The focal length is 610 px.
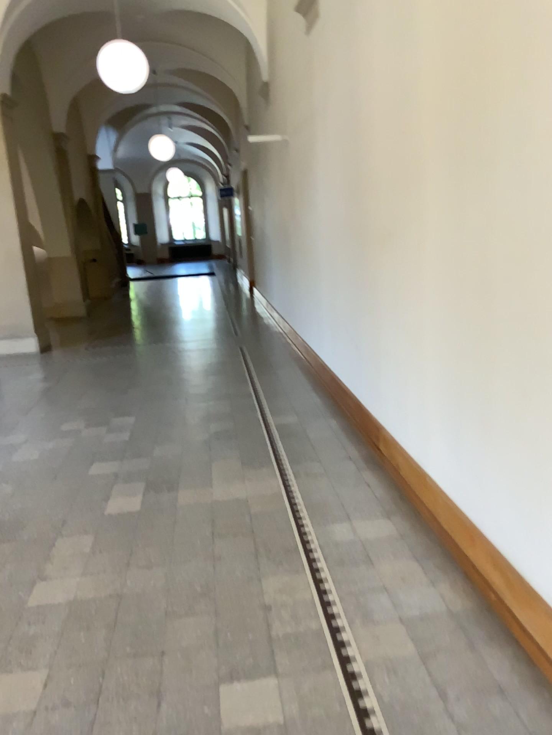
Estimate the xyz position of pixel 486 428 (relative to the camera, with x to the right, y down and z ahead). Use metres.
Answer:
(0.81, 0.26, 2.35)

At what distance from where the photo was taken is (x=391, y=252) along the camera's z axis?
3312mm

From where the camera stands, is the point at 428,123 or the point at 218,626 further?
the point at 428,123

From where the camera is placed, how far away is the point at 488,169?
6.97ft

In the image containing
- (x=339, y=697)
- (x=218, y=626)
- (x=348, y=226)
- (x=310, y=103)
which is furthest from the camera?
(x=310, y=103)

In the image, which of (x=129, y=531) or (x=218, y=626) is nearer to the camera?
(x=218, y=626)

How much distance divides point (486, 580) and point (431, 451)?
76cm

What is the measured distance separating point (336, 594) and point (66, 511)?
1.67 meters

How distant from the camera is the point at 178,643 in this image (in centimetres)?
225

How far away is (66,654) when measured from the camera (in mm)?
2227

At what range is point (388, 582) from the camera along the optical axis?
251cm

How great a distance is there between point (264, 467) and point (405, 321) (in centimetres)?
128

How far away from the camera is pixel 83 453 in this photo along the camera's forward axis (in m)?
4.21

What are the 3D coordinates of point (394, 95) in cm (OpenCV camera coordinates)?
(59, -131, 301)

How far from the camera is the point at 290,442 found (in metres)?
4.14

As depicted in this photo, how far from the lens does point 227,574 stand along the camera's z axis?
267 centimetres

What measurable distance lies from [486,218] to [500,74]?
18.4 inches

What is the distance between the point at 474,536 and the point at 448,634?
46cm

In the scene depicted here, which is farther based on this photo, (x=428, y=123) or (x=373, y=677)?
(x=428, y=123)

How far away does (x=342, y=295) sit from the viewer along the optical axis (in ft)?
14.9

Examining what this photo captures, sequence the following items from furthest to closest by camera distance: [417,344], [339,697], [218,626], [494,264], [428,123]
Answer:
[417,344] > [428,123] > [218,626] > [494,264] > [339,697]

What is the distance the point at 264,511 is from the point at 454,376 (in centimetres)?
126

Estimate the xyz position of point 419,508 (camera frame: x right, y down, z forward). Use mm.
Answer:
(728, 748, 3057)
